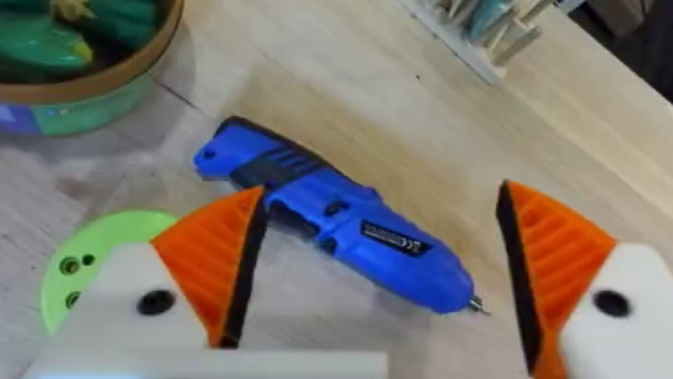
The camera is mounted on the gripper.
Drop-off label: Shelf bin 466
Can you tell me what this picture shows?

A blue electric screwdriver lies on a pale wooden surface between two orange-and-white gripper fingers, with a bowl of green objects and a bright green disc nearby.

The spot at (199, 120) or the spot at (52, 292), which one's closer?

the spot at (52, 292)

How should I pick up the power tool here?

By its body, avoiding the metal tip.

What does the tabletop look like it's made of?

Light-coloured wood.

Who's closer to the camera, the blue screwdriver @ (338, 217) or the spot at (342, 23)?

the blue screwdriver @ (338, 217)

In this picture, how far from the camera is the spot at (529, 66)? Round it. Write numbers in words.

forty-six centimetres

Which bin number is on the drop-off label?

The drop-off label says shelf bin 466.

